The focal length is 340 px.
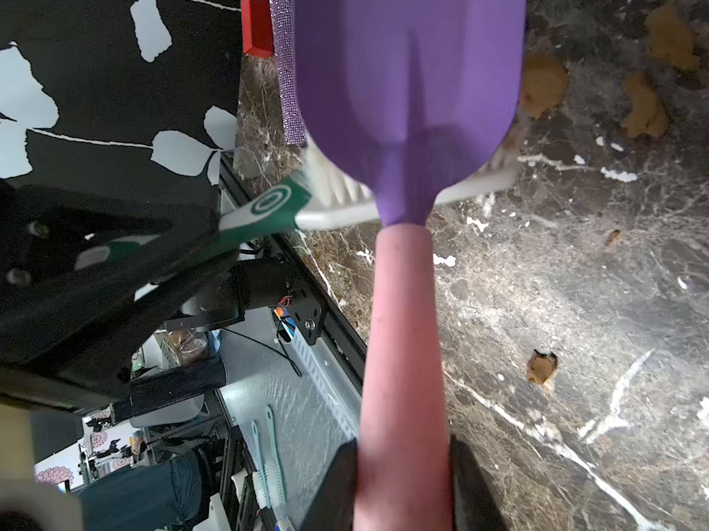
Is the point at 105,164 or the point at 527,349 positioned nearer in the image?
the point at 527,349

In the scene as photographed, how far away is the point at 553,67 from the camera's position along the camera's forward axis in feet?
0.60

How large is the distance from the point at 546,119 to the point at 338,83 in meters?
0.15

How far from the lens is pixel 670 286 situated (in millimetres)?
151

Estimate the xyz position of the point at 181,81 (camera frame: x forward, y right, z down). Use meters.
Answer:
(0.581, -0.271, -0.275)

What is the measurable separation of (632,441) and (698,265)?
0.324 ft

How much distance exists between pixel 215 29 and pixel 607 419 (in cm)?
67.8

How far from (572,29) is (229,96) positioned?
581 mm

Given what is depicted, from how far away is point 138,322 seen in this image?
0.15 m

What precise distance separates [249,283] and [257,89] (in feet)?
0.87

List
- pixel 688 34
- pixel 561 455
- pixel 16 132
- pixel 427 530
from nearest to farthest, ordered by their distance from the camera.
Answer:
pixel 427 530
pixel 688 34
pixel 561 455
pixel 16 132

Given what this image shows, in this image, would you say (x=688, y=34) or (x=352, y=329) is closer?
(x=688, y=34)

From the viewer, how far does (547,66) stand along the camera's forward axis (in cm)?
18.5

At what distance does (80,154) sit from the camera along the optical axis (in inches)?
22.74

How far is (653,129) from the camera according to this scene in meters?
0.15

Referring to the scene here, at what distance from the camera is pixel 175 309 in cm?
15.7

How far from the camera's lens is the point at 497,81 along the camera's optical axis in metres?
0.10

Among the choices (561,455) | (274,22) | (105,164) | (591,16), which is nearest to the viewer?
(591,16)

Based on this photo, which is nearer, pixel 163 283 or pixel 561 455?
pixel 163 283

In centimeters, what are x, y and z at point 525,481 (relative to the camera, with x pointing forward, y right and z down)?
(23.1, 12.5, 14.6)

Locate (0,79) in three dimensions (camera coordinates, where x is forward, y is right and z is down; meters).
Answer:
(0.493, -0.444, -0.221)

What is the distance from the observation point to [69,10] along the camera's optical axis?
0.48 m

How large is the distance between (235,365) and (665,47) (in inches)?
31.50
